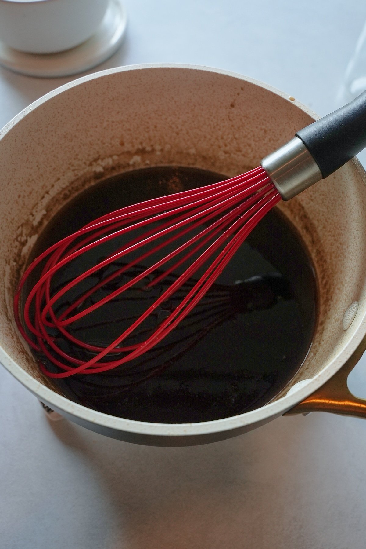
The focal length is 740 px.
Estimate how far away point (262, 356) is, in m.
0.407
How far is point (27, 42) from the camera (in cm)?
47.1
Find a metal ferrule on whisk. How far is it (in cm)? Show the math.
Location: (291, 168)
Edge pixels: (281, 146), (301, 192)
Size in the image = √((301 − 281)² + (192 − 146)²) = 50 px
Physical size ≈ 2.4 cm
Distance = focal length × physical size / size in the image = 740 × 2.4 / 50 = 35.5 cm
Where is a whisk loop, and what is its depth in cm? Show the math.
Location: (145, 239)
Edge pixels: (26, 340), (270, 181)
Size in the image = √((270 − 26)² + (340 − 181)²) = 291 px
Physical size ≈ 15.6 cm
Distance = focal length × physical size / size in the image = 740 × 15.6 / 291 = 39.7 cm
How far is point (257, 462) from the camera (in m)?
0.404
